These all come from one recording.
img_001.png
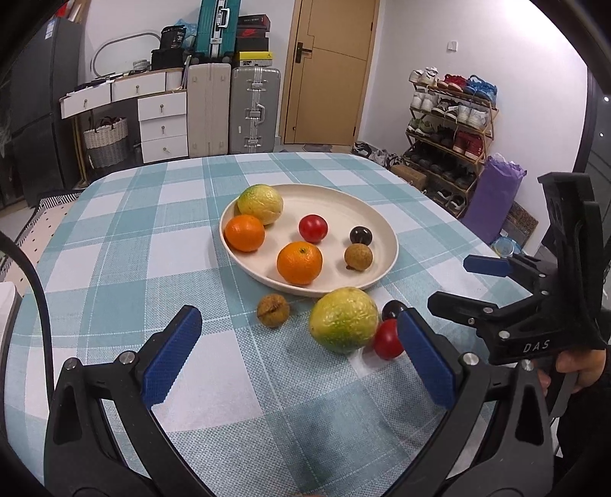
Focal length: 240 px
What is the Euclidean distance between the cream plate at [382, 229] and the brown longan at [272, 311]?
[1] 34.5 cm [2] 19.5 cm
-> 2
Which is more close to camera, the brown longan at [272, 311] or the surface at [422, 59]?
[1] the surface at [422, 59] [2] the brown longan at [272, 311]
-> 2
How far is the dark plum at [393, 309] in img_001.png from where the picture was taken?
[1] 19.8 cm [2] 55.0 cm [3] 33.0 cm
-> 1
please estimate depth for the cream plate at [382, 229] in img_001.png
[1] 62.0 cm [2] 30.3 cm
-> 2
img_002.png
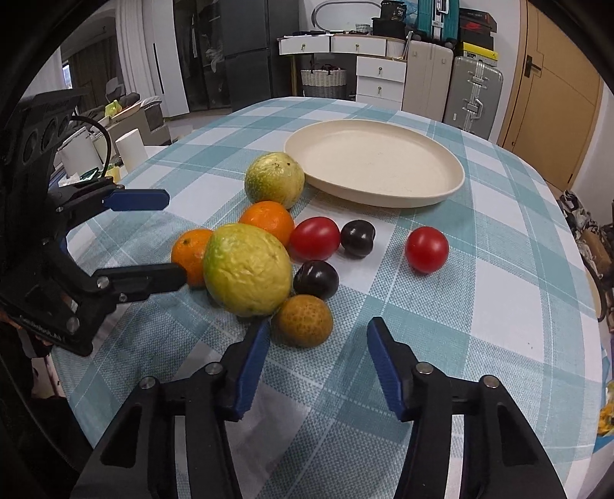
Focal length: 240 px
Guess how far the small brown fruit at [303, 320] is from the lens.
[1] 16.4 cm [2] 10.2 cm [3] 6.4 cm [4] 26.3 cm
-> 2
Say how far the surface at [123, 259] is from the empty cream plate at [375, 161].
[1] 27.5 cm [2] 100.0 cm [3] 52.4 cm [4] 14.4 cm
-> 1
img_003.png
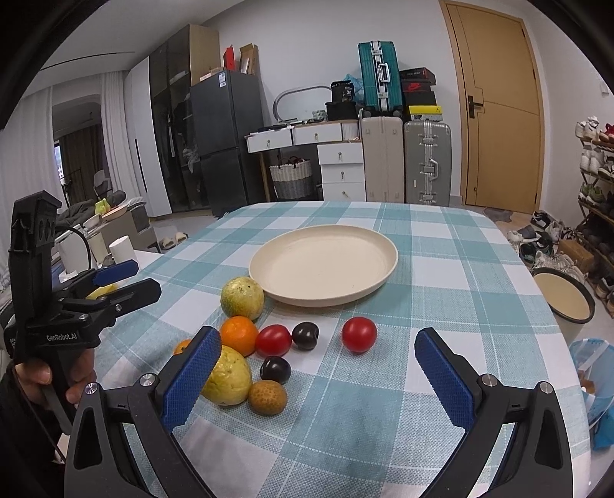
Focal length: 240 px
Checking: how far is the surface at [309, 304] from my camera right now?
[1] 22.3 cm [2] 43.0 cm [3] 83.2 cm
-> 1
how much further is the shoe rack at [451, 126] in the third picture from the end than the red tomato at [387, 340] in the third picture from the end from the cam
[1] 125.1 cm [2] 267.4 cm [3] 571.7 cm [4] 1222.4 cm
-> 1
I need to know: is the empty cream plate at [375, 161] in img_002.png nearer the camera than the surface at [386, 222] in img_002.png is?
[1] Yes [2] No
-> 2
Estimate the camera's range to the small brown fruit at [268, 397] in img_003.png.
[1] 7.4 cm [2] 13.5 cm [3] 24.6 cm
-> 2
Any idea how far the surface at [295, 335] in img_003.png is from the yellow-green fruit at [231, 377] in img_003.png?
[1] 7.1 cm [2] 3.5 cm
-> 1
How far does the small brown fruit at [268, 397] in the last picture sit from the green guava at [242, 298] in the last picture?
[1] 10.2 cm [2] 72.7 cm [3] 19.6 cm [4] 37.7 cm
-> 1
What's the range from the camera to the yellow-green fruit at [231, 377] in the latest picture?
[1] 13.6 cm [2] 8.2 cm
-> 1
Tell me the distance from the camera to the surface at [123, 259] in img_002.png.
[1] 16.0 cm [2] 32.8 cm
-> 1
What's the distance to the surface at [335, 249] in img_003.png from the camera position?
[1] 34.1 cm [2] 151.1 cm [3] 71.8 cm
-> 1
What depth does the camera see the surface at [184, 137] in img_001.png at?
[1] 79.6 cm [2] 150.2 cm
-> 2
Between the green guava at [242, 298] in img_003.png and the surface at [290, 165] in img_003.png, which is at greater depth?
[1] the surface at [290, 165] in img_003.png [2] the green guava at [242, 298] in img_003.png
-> 1
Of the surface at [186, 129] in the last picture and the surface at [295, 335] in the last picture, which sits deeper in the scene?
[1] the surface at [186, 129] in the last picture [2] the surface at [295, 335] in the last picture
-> 1
